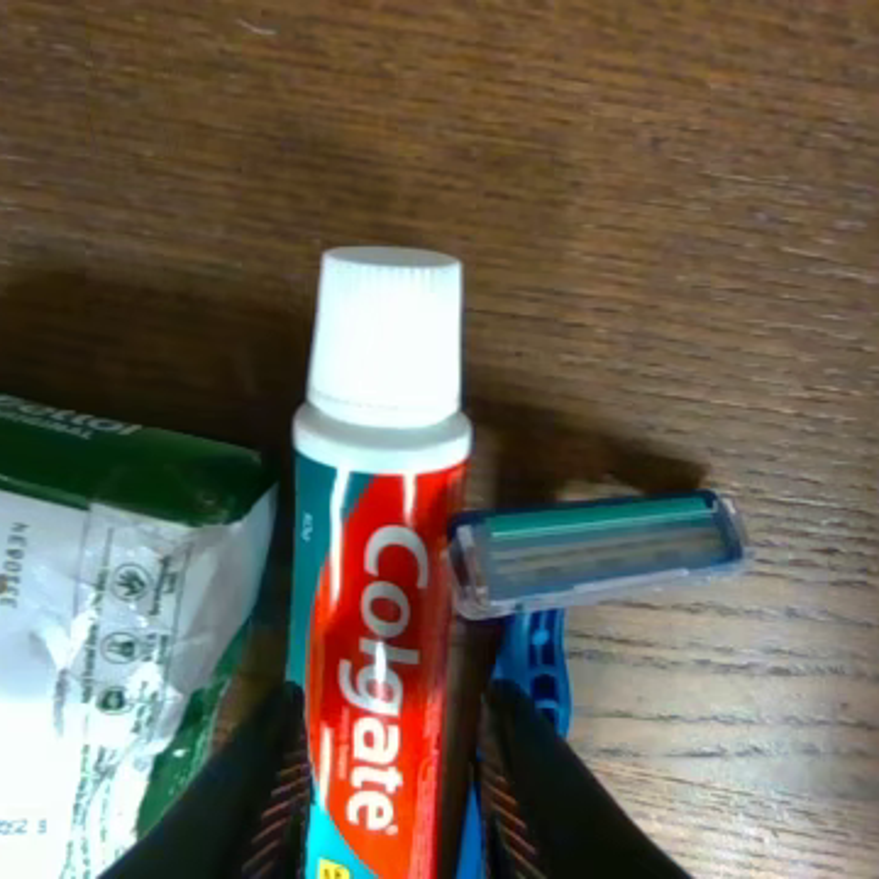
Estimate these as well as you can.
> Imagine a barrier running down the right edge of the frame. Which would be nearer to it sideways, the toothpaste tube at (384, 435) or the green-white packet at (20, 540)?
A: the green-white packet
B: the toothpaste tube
B
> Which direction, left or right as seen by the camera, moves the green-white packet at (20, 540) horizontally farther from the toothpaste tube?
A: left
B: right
A
